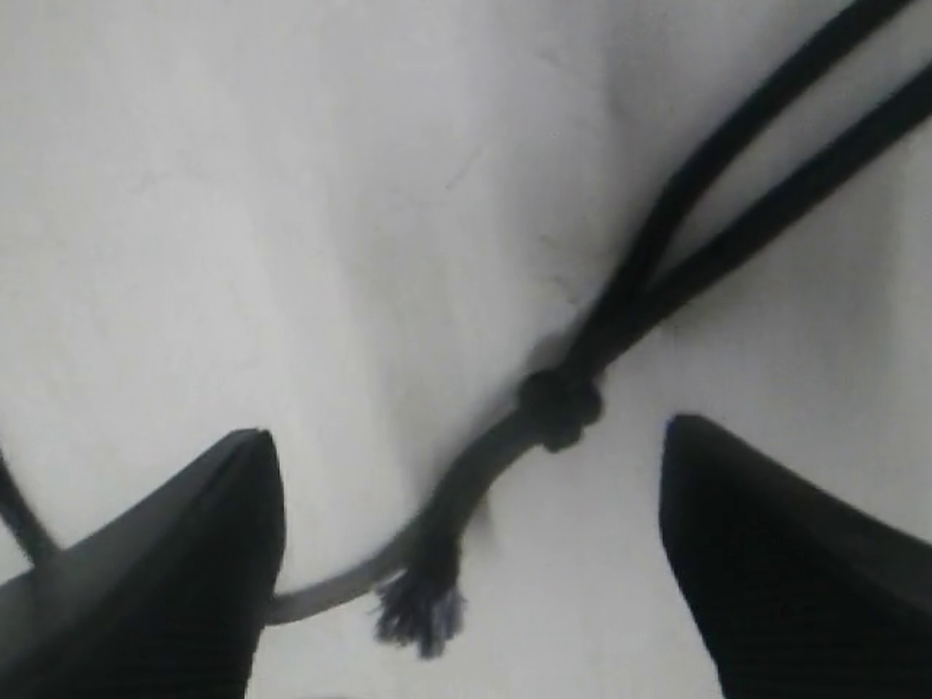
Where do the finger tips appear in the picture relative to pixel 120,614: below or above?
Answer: Above.
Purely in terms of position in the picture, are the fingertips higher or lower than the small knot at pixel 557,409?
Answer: Lower.
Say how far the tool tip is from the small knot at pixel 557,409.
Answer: Roughly 5.2 cm.
